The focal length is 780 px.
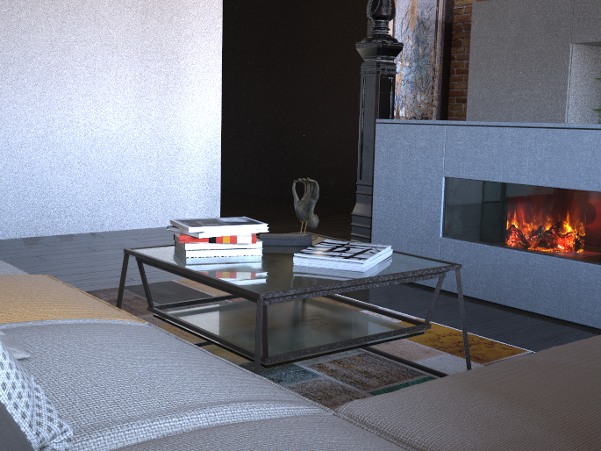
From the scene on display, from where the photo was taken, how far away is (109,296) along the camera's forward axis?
140 inches

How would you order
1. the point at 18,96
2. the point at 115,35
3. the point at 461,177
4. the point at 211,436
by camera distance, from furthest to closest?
the point at 115,35 → the point at 18,96 → the point at 461,177 → the point at 211,436

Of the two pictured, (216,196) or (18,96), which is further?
(216,196)

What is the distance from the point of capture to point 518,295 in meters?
3.51

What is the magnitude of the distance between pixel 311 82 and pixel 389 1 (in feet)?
10.5

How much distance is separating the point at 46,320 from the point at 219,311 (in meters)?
0.99

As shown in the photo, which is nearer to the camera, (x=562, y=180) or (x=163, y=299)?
(x=562, y=180)

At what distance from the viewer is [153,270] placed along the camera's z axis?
13.8 ft

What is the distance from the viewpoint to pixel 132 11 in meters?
5.46

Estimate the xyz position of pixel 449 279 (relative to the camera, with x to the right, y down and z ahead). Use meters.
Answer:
(0.73, 0.26, 3.82)

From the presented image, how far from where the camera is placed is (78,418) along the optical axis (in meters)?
1.10

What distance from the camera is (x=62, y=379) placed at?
123 cm

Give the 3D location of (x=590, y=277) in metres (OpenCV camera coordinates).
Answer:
(1.19, 0.21, 3.22)

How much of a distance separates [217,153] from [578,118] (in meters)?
2.76

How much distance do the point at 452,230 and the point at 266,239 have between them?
1.44m

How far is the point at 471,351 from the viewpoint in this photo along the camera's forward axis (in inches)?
113

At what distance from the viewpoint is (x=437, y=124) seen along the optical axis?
3.82m

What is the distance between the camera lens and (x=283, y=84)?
784 cm

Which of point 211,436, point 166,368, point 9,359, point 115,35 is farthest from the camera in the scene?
point 115,35

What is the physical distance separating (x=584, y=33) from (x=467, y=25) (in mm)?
1834

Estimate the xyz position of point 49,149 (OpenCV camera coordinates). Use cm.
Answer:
(-170, -51, 521)

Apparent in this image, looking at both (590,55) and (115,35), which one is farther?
(590,55)

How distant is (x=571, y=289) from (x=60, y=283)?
7.00 feet
